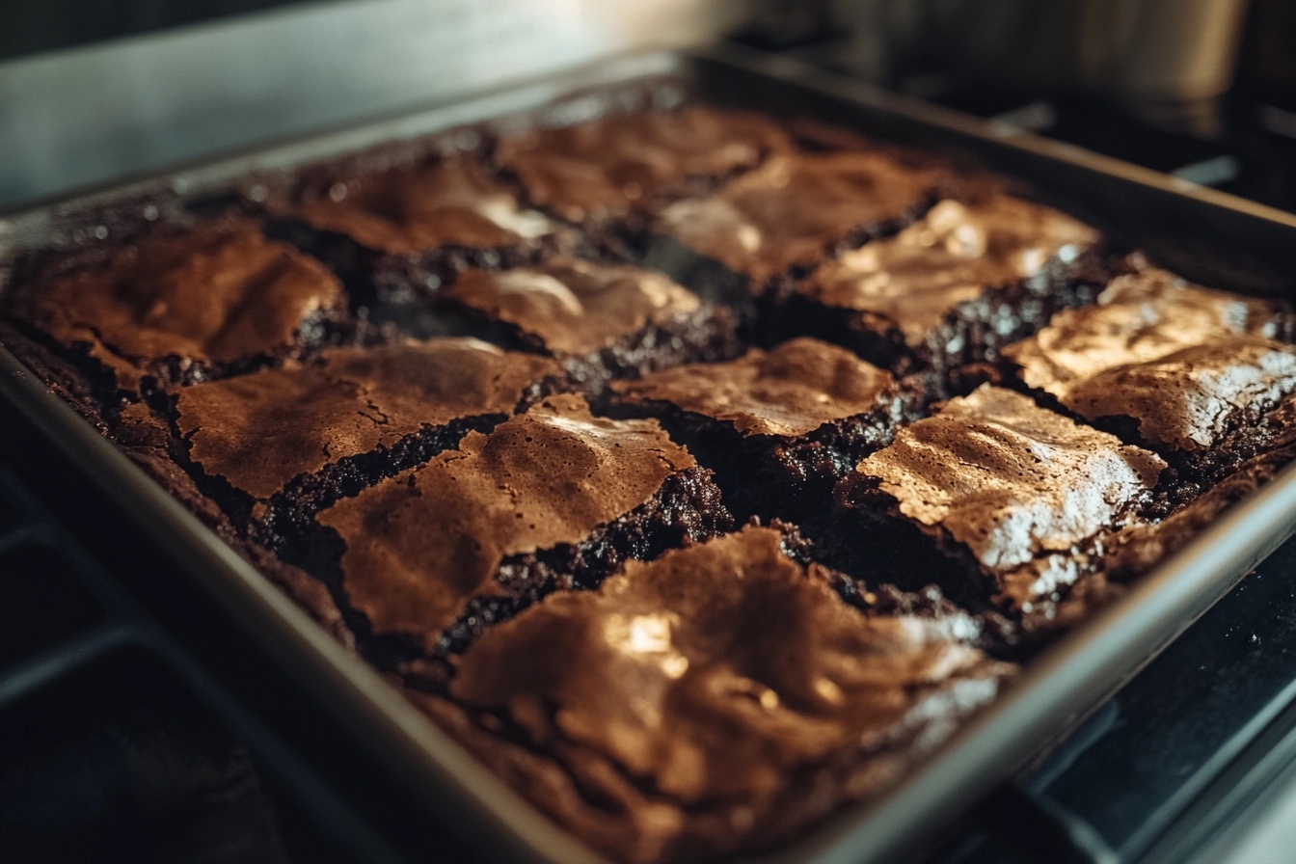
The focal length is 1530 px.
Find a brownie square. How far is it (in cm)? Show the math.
Position in the image: (513, 520)
Edges: (327, 578), (704, 469)
Apparent size = √((704 − 327)² + (578 − 469)²) = 392 px
True size ≈ 6.5 cm
Distance = focal length × true size / apparent size = 1530 × 6.5 / 392 = 25.4 cm
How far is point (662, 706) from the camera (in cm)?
21.8
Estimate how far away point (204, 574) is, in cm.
22.7
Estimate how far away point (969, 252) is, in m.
0.337
